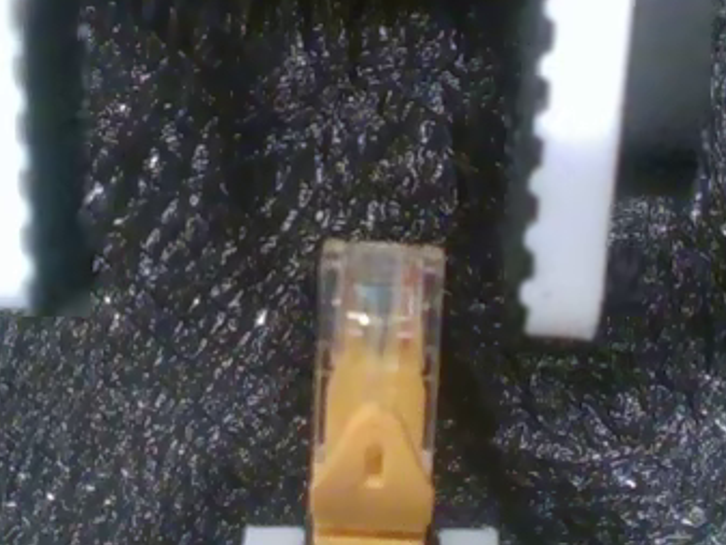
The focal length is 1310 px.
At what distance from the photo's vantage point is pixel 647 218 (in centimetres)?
36.9

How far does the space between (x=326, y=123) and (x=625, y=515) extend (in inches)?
5.51

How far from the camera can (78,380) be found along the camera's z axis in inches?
15.07

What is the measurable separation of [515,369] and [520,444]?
2.1 cm

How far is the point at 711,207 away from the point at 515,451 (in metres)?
0.088

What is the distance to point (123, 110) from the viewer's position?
0.391m

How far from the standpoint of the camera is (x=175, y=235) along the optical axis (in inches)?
15.12

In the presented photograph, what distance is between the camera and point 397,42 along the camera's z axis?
0.385m

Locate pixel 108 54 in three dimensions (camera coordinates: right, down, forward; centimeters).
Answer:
(-7.6, -6.5, 39.4)

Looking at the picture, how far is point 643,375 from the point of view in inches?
14.29

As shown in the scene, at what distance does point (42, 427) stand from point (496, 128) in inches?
6.20

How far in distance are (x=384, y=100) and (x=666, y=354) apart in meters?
0.109

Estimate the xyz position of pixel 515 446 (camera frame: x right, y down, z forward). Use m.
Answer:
(0.042, 0.049, 0.364)

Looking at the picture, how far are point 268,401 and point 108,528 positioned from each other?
5.8 cm

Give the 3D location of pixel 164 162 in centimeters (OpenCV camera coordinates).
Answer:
(-5.8, -3.2, 38.8)

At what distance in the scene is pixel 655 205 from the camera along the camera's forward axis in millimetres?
370

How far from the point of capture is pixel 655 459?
0.359 m

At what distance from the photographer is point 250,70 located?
38.9cm
